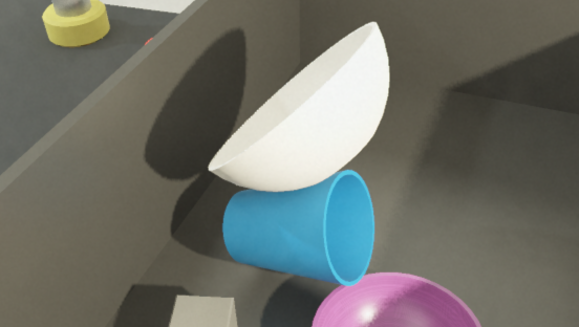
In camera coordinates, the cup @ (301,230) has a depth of 0.42 m.
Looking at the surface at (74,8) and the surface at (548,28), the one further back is the surface at (74,8).
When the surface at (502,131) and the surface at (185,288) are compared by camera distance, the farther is the surface at (502,131).
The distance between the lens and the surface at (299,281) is 0.49 m.
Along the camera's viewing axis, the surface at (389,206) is 0.56 m out.
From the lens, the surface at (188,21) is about 0.48 m away.
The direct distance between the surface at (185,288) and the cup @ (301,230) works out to 0.13 m.
